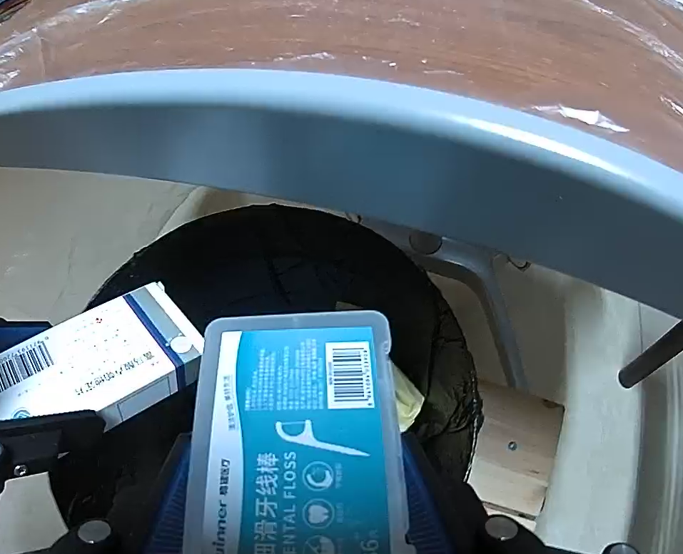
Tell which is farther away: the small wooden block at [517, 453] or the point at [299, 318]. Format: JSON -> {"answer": "small wooden block at [517, 453]"}
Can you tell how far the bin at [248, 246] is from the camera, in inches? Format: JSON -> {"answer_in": 9.5}
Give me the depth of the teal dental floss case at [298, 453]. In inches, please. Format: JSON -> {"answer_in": 3.8}
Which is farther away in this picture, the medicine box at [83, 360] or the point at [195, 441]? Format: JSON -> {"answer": "medicine box at [83, 360]"}
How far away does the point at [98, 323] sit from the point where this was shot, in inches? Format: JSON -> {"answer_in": 6.3}
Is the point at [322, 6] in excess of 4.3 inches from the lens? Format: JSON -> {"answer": true}
